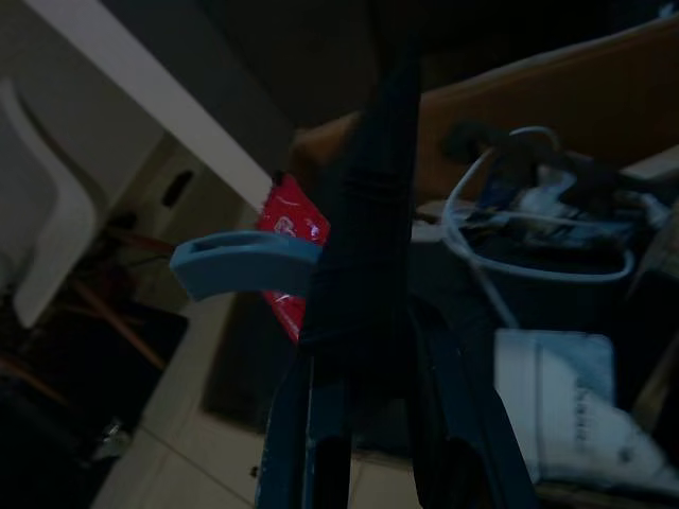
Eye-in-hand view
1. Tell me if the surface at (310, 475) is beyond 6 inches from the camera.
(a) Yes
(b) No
(b) No
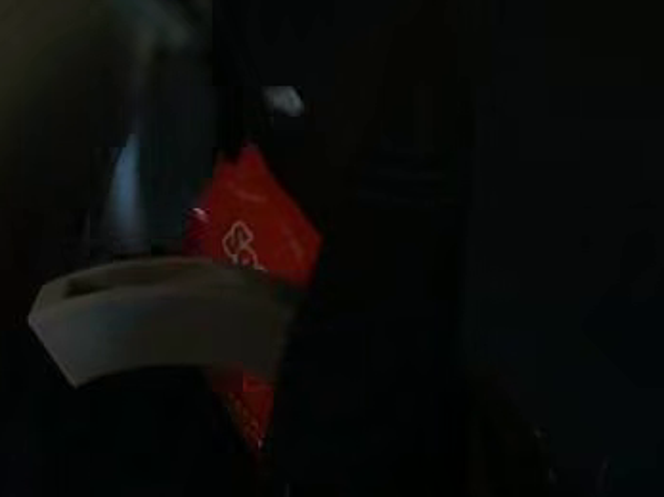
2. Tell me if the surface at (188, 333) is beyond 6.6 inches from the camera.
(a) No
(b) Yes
(a) No
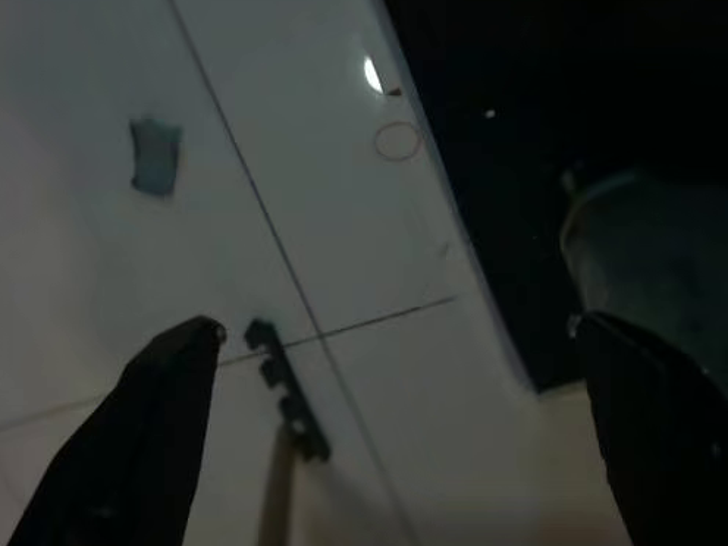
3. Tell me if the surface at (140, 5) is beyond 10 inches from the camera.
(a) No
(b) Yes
(b) Yes
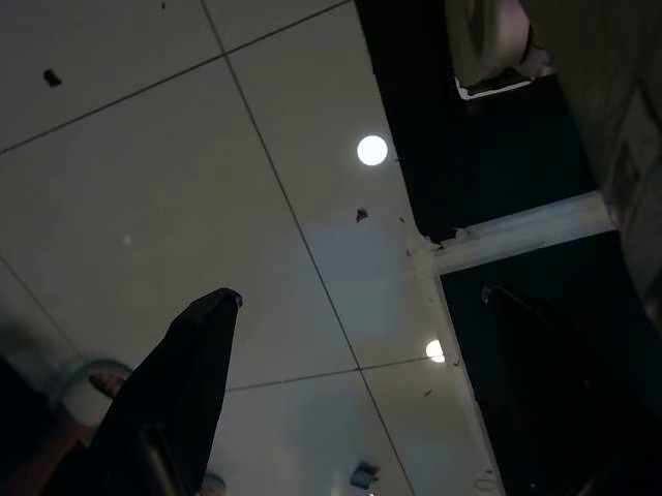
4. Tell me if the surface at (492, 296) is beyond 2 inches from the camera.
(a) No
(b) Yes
(b) Yes
